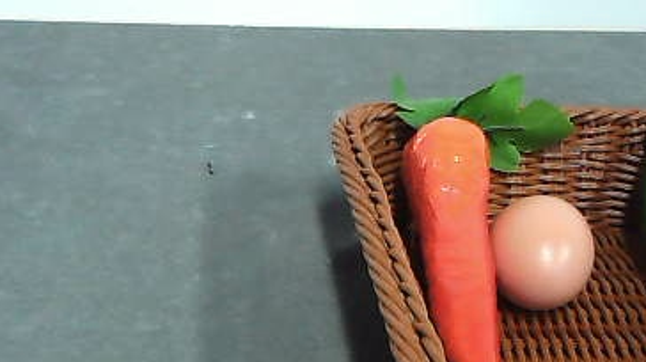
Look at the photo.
Range to the red-orange carrot (cm)? A rough figure will do. Answer in JSON. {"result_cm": 35}
Does the pale pink egg fit in 10 cm of space side to side? Answer in JSON. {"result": true}
Judging from the image, how far is the red-orange carrot @ (444, 155) from the pale pink egg @ (540, 238) (cm)? A rough figure will do. Answer in JSON. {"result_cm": 5}
